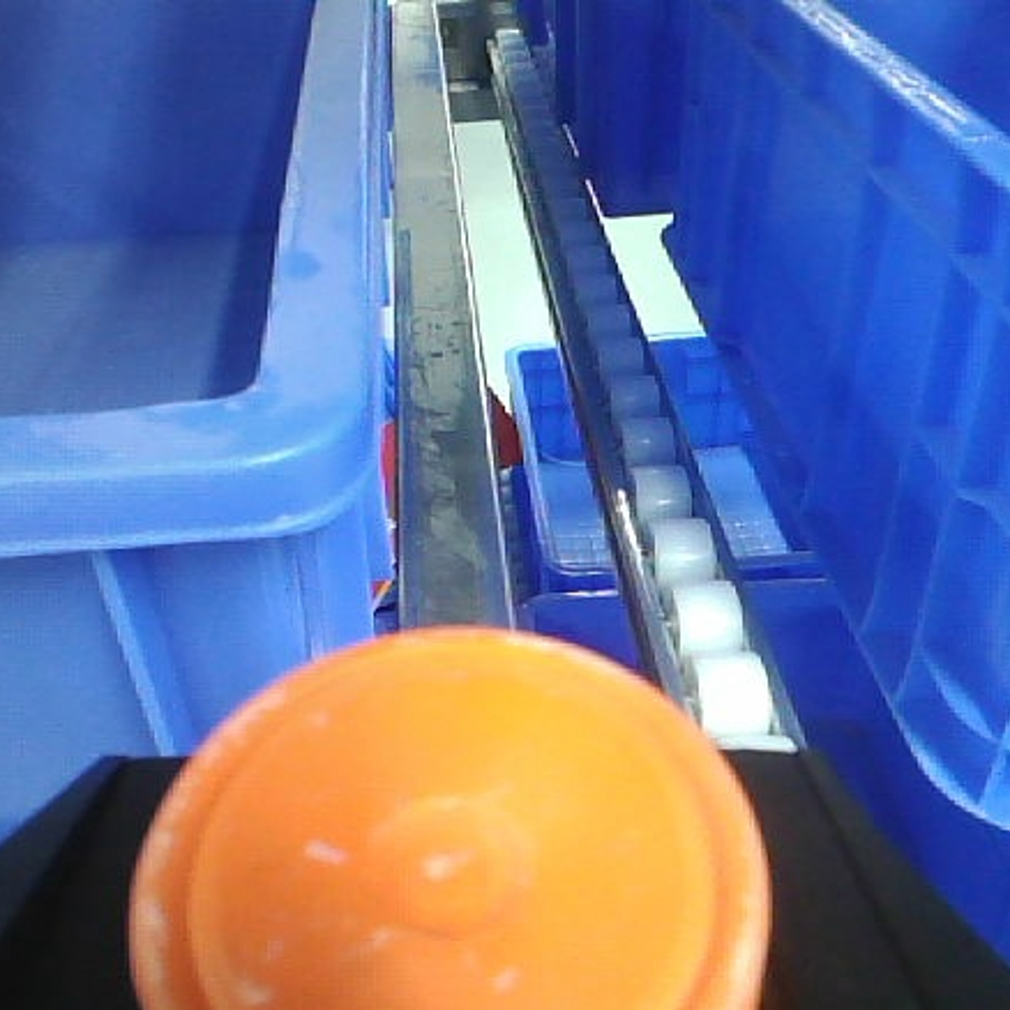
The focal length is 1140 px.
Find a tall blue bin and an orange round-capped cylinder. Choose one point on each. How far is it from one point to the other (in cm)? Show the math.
Tall blue bin: pixel (976, 462), depth ~ 28.2 cm
Orange round-capped cylinder: pixel (450, 886), depth ~ 7.7 cm
Gap across the image ~ 13.7 cm
Depth gap = 28.2 - 7.7 = 20.5 cm
Distance = sqrt(gap across the image**2 + depth gap**2) = sqrt(13.7**2 + 20.5**2) = 24.7 cm
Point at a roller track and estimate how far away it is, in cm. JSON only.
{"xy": [653, 510], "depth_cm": 43.7}
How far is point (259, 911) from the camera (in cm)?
7.7
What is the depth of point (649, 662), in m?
0.385
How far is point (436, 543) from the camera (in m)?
0.382
